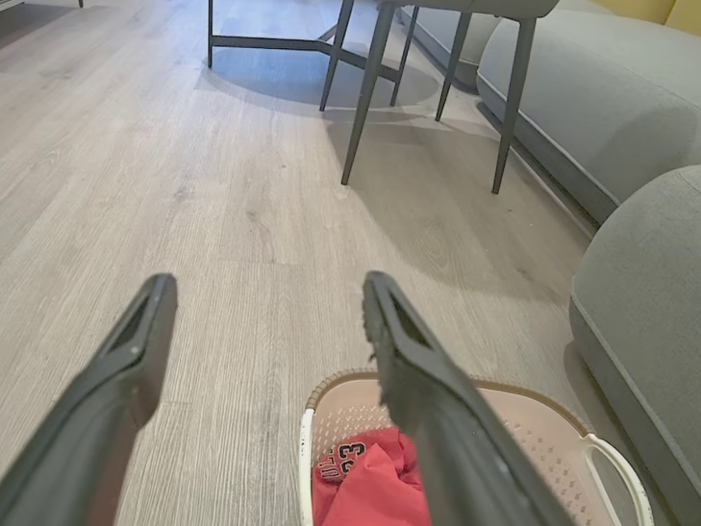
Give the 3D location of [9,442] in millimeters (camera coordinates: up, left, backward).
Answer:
(-224, 417, -530)

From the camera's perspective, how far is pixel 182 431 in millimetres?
593

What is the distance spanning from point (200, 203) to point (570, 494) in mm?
815

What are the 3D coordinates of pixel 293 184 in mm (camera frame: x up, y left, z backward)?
(196, 139, -1121)

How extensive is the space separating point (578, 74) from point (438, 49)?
0.959m

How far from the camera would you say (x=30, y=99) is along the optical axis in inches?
50.52

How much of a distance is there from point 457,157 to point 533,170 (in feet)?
0.686

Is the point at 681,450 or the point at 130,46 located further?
the point at 130,46

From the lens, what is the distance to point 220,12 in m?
2.413

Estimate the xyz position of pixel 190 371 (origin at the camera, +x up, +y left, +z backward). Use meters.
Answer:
(-0.156, 0.231, -0.663)

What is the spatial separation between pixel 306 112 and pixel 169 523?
1254 millimetres

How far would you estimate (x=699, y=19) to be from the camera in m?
1.727

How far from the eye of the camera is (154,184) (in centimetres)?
102.7

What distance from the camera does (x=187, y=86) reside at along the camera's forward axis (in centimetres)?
152.9

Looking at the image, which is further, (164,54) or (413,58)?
(413,58)

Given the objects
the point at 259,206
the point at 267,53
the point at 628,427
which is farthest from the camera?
the point at 267,53

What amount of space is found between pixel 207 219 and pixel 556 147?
914 millimetres

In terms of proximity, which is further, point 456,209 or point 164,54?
point 164,54

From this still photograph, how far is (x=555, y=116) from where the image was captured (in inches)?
50.64

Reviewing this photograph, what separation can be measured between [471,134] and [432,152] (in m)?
0.226

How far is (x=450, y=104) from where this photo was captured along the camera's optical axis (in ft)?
5.646

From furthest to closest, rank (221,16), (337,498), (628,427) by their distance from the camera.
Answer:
(221,16) → (628,427) → (337,498)

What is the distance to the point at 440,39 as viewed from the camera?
2027 mm
